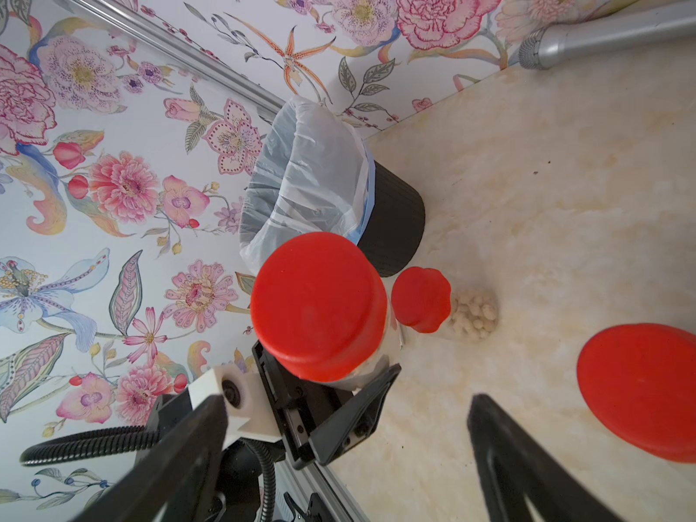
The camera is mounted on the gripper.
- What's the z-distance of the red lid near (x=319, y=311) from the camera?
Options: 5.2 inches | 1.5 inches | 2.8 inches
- 5.2 inches
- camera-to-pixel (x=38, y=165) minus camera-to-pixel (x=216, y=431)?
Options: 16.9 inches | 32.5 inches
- 16.9 inches
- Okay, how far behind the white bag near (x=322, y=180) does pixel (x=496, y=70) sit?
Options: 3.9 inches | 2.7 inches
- 3.9 inches
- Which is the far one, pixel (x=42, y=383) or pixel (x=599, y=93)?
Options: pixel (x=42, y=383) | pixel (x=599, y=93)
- pixel (x=42, y=383)
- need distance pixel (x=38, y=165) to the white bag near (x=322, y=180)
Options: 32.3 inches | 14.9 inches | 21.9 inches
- 21.9 inches
